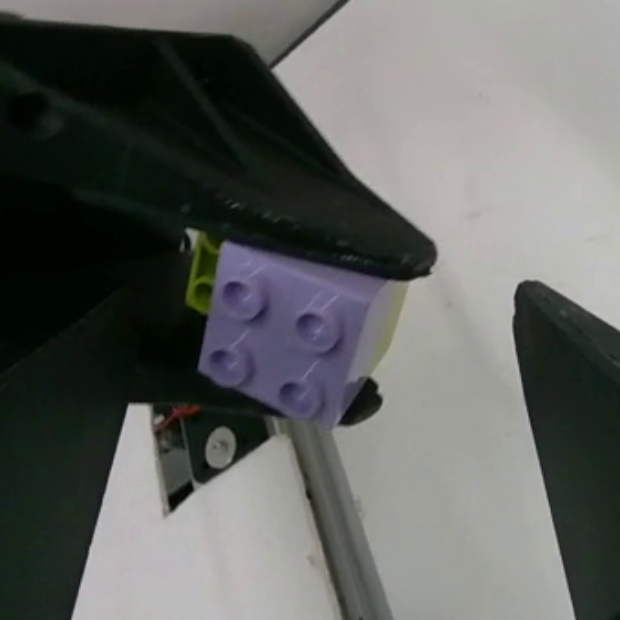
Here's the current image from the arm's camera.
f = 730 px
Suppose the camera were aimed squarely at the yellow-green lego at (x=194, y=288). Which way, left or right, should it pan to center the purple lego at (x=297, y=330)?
right
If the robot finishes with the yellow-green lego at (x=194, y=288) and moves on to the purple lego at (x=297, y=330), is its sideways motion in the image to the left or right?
right
